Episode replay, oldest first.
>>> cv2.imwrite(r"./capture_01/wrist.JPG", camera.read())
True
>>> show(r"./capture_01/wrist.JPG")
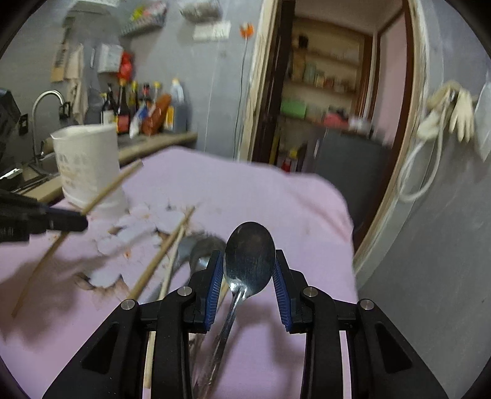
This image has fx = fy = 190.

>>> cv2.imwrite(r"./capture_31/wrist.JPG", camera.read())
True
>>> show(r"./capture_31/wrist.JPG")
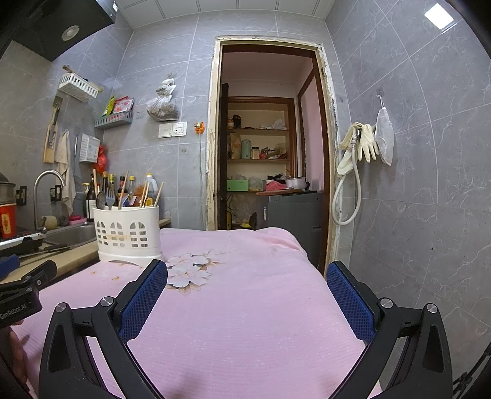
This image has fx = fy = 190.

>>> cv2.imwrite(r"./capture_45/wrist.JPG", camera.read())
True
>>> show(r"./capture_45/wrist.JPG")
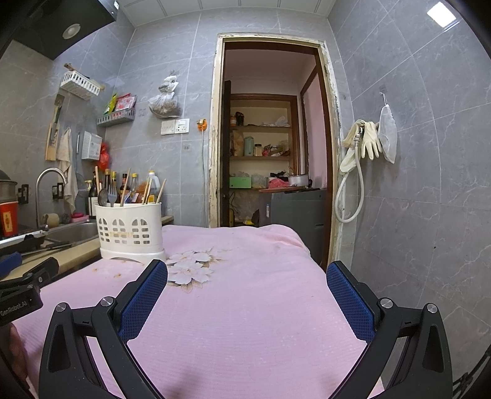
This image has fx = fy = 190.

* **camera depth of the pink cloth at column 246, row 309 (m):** 0.22
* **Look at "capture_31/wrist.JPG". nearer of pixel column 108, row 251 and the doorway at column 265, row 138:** pixel column 108, row 251
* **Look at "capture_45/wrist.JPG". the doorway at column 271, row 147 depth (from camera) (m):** 2.25
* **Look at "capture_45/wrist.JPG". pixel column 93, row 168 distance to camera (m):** 0.87
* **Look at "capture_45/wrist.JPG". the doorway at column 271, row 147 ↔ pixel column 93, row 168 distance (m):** 1.90
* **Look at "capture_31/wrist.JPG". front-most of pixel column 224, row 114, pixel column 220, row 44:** pixel column 220, row 44
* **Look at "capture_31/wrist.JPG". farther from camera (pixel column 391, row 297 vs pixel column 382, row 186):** pixel column 382, row 186
